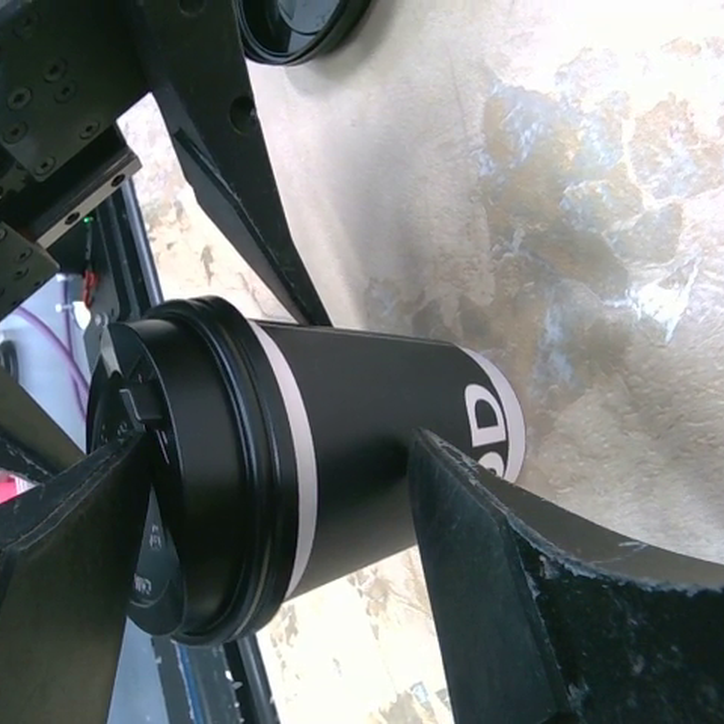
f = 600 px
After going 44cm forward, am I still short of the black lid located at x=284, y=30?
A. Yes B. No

B

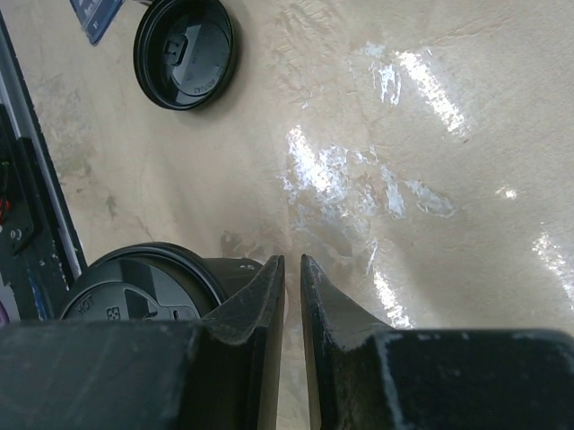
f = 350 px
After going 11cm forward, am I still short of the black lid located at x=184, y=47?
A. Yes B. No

A

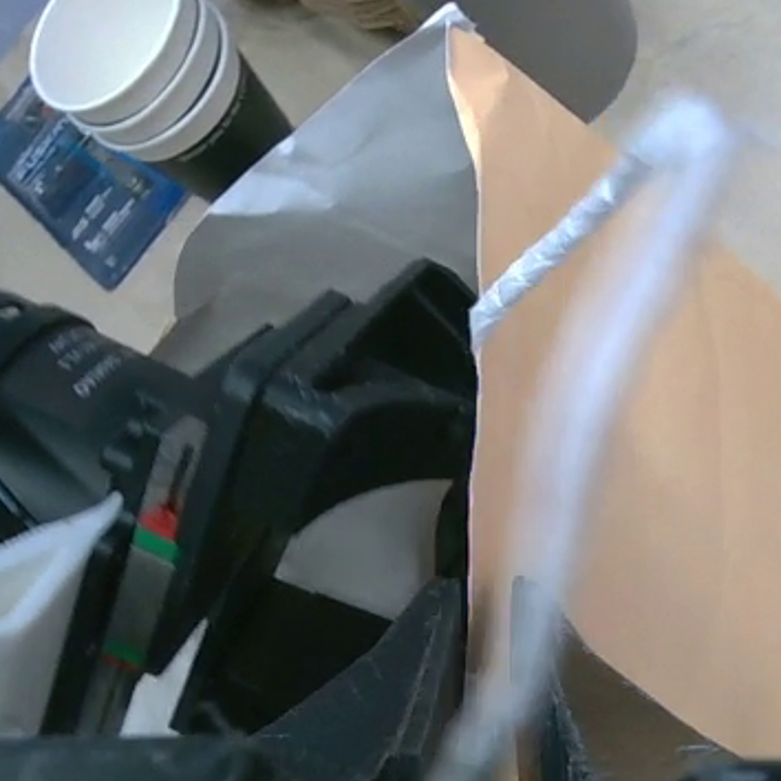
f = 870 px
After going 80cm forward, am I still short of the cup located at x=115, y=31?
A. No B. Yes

A

